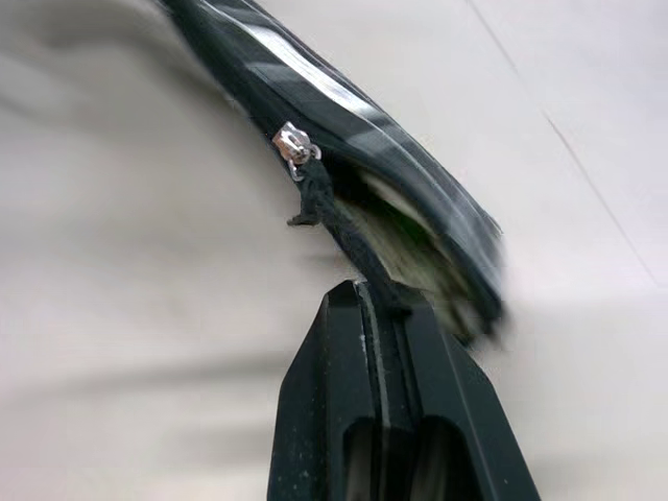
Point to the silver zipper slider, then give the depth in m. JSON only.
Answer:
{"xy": [294, 146], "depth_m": 0.114}

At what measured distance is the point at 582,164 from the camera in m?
0.271

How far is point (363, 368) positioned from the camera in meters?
0.063

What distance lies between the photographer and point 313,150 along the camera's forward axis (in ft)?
0.377

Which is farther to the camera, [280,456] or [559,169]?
[559,169]

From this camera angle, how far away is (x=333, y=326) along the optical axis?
0.070m

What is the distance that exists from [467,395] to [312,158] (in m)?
0.075

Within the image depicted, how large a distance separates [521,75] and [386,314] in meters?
0.300

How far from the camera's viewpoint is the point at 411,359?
0.212ft

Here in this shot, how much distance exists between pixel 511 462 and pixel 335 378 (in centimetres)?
2.7

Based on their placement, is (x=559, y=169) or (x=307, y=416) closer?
(x=307, y=416)

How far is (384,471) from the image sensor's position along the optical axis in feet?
0.202

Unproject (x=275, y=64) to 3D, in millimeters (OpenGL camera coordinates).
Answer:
(-18, 62, -136)

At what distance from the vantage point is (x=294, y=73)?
137 millimetres

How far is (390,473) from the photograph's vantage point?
0.202ft

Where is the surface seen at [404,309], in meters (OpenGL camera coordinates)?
(0.013, -0.011, -0.073)

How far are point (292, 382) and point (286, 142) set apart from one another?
0.235 ft

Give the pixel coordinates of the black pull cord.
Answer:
[332,214]
